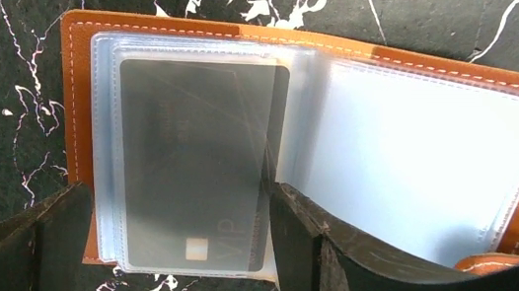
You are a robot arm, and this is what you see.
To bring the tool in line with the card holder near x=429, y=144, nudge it right.
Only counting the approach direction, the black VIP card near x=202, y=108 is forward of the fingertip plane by 0.02 metres.
